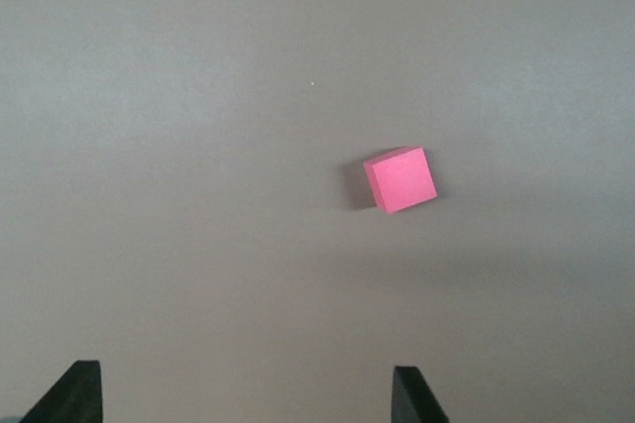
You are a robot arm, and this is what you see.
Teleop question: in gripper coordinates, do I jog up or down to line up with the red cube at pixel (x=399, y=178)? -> up
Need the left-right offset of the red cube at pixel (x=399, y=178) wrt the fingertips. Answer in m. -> 0.144 meters right
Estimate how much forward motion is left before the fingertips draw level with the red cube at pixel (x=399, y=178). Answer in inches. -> 15.6 inches
